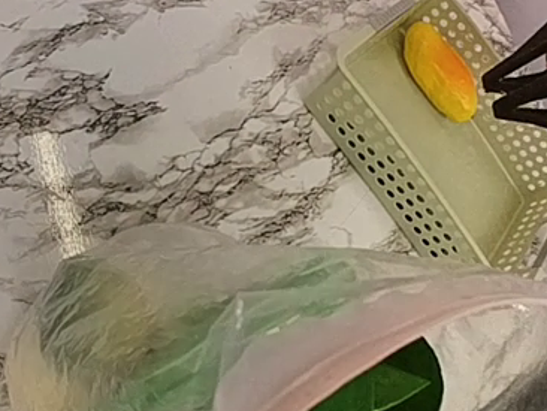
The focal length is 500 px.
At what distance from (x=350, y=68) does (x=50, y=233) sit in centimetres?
33.6

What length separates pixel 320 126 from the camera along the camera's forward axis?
477 millimetres

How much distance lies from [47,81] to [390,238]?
345mm

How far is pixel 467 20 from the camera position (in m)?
0.497

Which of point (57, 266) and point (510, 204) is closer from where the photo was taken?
point (57, 266)

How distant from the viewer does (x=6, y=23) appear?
36.9 centimetres

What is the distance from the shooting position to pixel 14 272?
333mm

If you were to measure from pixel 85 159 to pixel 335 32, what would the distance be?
0.298 m

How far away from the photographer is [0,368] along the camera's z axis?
0.313 metres

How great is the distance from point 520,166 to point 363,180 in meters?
0.229

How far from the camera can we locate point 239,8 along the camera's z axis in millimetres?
472

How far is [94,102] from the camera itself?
1.276 ft

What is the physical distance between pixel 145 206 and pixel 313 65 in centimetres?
22.6

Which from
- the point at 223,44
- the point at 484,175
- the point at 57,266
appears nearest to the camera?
the point at 57,266

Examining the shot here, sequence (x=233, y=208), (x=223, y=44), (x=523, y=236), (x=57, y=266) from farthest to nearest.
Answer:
(x=523, y=236) → (x=223, y=44) → (x=233, y=208) → (x=57, y=266)

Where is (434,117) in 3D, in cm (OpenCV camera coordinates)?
(18.1, -9.7, 54.2)

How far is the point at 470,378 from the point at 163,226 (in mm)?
359

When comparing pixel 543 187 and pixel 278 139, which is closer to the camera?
pixel 278 139

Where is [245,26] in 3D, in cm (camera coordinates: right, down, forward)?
(-2.5, -17.4, 47.0)

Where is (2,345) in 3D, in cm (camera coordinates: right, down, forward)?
(-19.3, 10.4, 31.8)

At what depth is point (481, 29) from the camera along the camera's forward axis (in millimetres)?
645

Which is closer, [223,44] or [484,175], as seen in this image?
[223,44]

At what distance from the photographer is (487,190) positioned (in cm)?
55.6
